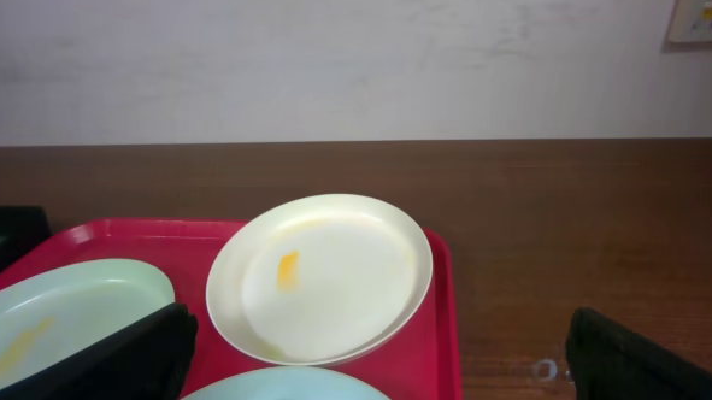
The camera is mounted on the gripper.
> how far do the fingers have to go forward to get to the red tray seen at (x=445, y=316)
15.2cm
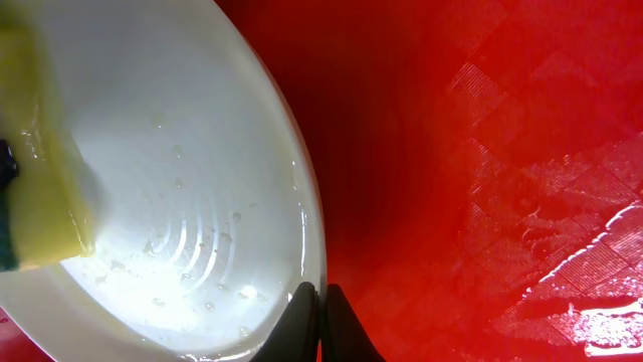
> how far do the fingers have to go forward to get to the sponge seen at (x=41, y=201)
4.5cm
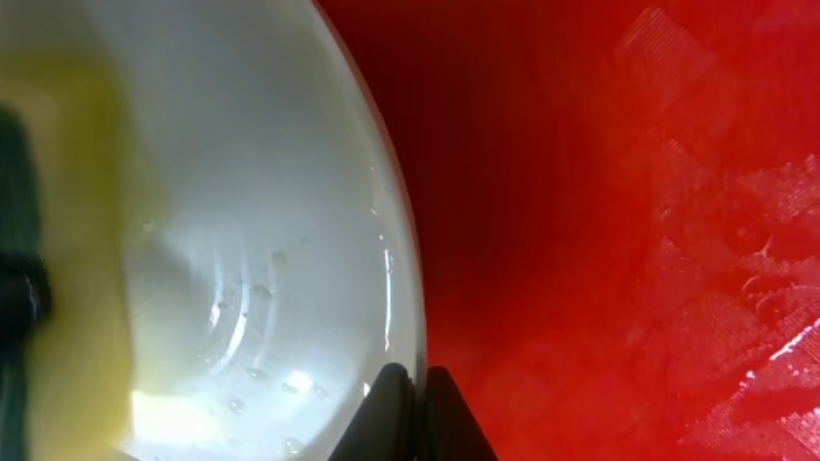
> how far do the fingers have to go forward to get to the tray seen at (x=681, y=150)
0.7cm
